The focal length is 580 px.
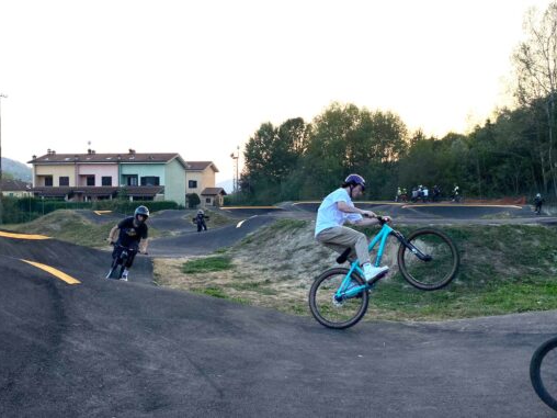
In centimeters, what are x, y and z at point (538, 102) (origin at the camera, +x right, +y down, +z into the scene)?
(2350, -960, 5135)

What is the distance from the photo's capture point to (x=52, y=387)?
5082mm

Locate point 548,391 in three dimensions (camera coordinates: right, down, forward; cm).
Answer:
(224, 151, 471)

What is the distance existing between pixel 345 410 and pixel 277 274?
513 inches

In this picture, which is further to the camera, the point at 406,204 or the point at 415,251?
the point at 406,204

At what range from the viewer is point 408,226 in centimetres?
1686

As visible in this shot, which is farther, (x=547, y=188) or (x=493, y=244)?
(x=547, y=188)

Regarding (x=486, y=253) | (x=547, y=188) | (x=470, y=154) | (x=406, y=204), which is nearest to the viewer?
(x=486, y=253)

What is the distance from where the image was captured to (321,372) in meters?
6.31

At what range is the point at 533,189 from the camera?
59.9 metres

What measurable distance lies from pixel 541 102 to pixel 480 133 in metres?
11.7

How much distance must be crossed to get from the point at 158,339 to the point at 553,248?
13.0 metres

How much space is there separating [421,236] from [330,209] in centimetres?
151

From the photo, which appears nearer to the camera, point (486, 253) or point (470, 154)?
point (486, 253)

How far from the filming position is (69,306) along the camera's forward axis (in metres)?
7.31

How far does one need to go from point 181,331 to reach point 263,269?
38.3 feet

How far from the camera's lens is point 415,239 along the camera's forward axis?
8848 mm

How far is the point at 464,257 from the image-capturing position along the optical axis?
48.6ft

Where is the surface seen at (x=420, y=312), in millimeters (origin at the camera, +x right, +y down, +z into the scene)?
(2820, 2048, 11440)

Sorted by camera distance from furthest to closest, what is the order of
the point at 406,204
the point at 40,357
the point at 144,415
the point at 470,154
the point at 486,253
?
the point at 470,154
the point at 406,204
the point at 486,253
the point at 40,357
the point at 144,415

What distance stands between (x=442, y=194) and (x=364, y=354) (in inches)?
2562

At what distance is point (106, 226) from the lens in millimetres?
42722

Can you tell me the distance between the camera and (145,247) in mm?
12464
